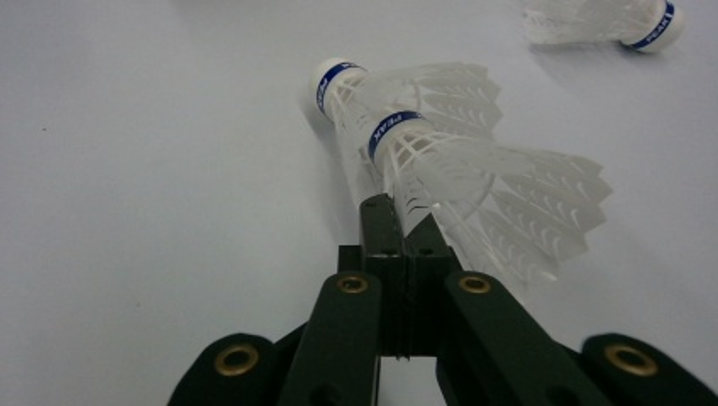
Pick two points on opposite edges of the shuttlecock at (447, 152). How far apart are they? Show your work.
Actual size ≈ 12.5 cm
Endpoints: (314, 74), (585, 233)
Size in the image = sqrt((585 - 314)^2 + (233 - 74)^2) = 314 px
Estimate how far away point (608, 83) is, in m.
0.203
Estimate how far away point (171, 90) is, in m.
0.175
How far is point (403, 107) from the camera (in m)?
0.129
